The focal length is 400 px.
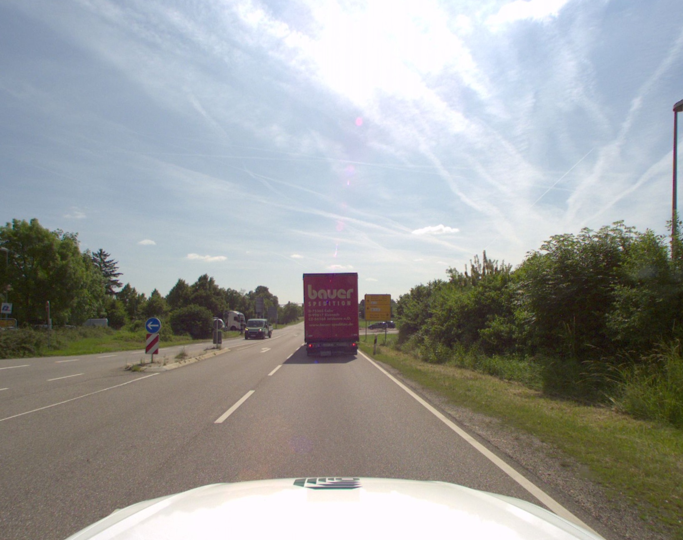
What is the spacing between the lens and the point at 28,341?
66.7 feet

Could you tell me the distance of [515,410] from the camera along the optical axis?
23.3 ft

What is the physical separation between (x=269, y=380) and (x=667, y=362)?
844cm

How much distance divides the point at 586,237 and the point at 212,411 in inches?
392

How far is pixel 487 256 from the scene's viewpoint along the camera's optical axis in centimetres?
2963

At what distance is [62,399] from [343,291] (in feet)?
40.6

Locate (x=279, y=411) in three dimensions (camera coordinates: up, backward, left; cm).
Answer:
(-247, -686, 111)

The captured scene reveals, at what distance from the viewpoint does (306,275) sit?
1871 cm

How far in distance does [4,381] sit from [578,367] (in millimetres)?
15132

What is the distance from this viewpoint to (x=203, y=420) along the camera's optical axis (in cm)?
621

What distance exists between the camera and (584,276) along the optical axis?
988cm

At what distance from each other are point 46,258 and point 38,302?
3.01m

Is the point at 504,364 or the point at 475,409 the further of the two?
the point at 504,364

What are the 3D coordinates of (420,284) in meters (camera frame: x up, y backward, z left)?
(-1.45, -37.02, -7.09)

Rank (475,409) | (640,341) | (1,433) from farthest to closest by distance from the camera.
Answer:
(640,341) → (475,409) → (1,433)

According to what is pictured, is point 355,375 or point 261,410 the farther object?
point 355,375

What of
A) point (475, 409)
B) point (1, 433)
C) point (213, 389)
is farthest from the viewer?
point (213, 389)

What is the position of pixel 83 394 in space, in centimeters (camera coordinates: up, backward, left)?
(-278, -858, 585)

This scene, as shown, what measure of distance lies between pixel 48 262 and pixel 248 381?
22.6 m

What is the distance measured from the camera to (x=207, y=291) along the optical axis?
66.3 meters

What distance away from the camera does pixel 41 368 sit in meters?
14.1

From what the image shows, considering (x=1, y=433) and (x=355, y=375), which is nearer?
(x=1, y=433)

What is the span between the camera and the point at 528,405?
7587 millimetres
